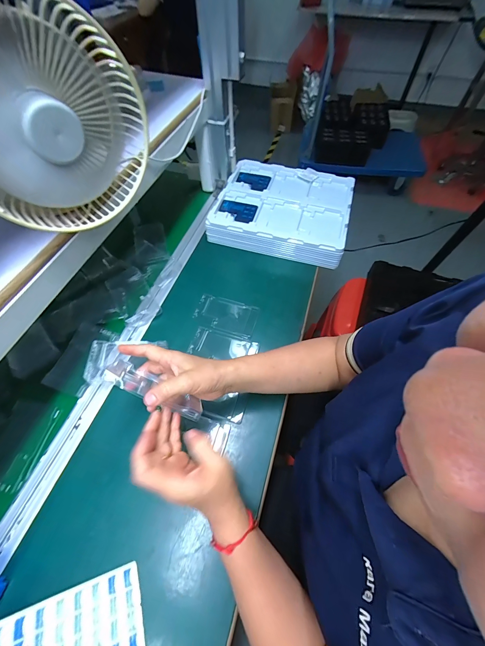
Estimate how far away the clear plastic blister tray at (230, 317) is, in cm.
54.9
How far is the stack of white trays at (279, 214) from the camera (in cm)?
67.9
